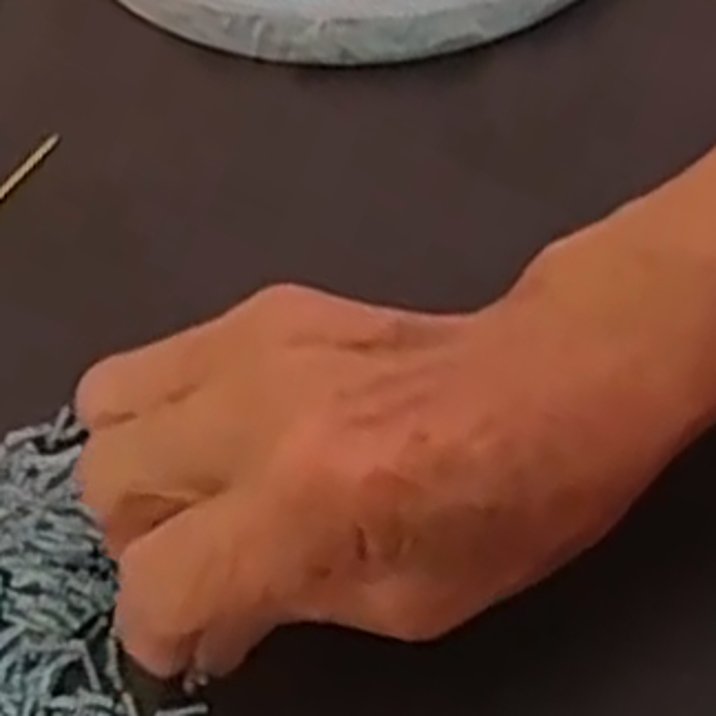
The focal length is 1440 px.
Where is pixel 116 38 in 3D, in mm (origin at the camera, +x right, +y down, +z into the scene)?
(-78, -103, 460)

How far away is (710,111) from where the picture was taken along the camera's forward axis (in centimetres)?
45.4

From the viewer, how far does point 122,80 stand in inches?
17.96

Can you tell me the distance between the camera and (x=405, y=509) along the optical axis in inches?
10.55

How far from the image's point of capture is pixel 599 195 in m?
0.445

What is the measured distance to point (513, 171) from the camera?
0.444 meters

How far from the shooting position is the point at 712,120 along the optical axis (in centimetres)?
45.3

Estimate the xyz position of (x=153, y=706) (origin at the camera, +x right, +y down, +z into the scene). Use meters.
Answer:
(-0.045, 0.076, 0.319)

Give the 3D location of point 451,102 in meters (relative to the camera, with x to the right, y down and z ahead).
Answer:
(0.029, -0.079, 0.442)

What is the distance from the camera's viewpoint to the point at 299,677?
32.4 centimetres

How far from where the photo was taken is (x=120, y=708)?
0.319m

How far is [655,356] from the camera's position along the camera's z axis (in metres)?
0.290
